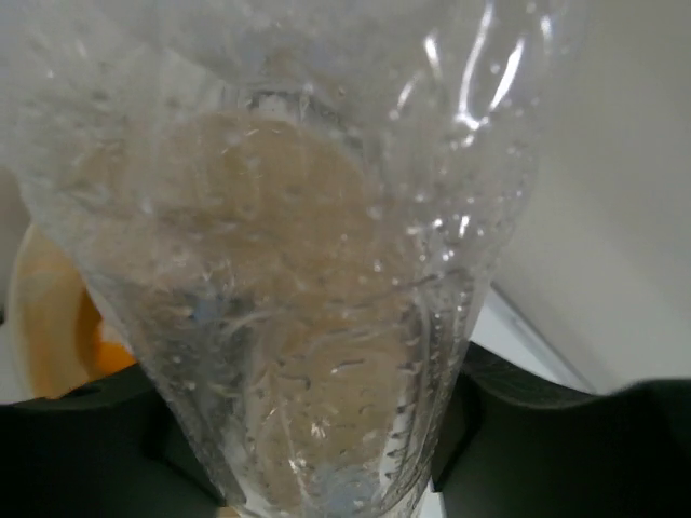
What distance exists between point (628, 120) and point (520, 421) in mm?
478

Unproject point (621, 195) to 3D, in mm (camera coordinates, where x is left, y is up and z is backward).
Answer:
(-311, 79, -476)

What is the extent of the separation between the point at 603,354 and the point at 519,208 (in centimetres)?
31.3

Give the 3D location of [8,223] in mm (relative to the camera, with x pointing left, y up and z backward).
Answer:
(252, 30, -309)

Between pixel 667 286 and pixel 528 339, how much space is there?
221mm

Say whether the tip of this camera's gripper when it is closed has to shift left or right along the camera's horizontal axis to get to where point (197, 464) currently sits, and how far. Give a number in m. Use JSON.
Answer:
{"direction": "left", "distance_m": 0.026}

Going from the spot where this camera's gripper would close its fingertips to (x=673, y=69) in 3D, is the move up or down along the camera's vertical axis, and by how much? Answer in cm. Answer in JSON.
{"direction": "up", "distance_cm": 18.9}

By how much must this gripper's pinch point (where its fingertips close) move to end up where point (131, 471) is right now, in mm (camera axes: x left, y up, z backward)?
(27, -15, 85)

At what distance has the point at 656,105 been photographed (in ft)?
1.296

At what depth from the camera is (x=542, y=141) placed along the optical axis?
478 millimetres

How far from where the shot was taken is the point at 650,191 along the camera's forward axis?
1.495 feet

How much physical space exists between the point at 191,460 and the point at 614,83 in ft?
1.561

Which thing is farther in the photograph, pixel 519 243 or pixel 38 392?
pixel 519 243

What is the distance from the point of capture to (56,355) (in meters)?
0.202

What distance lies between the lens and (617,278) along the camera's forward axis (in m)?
0.563

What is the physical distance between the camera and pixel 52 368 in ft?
0.641

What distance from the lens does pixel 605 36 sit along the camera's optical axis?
37.7 centimetres

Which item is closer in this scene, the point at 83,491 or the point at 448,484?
the point at 83,491

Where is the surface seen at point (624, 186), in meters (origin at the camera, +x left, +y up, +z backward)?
(-0.308, 0.088, -0.467)

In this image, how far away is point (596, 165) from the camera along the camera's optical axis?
46.7cm

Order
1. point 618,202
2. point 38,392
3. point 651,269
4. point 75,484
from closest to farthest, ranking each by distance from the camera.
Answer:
point 75,484 < point 38,392 < point 618,202 < point 651,269

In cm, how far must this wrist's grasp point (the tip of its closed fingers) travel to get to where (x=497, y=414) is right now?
9.5

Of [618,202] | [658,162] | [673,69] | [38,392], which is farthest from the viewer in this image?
[618,202]

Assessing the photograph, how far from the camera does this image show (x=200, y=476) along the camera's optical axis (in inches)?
3.58

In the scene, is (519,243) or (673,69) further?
(519,243)

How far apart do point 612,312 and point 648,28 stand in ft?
1.275
